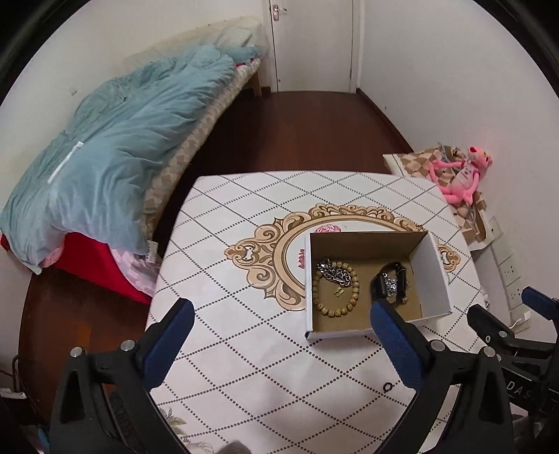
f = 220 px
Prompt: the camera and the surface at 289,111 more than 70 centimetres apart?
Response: yes

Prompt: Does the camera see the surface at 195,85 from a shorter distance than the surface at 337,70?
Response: yes

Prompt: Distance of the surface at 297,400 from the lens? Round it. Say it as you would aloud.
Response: twenty-one centimetres

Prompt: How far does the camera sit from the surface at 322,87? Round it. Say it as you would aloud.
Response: one hundred eighty-eight centimetres

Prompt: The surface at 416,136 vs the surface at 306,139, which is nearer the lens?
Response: the surface at 416,136

